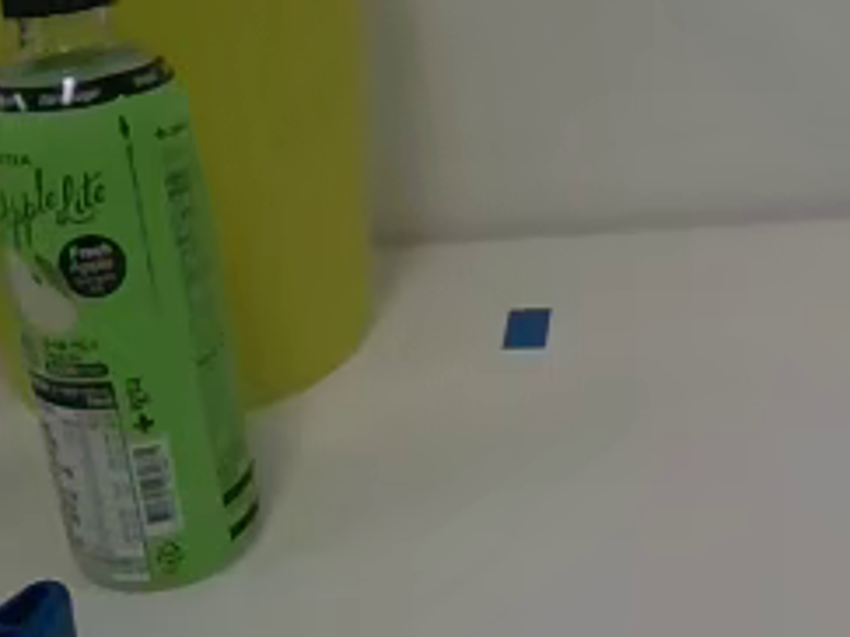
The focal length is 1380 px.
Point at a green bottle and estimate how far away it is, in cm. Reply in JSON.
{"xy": [92, 180], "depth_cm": 38.7}
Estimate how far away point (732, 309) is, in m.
0.609
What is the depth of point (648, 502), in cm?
47.2
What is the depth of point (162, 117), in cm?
39.7
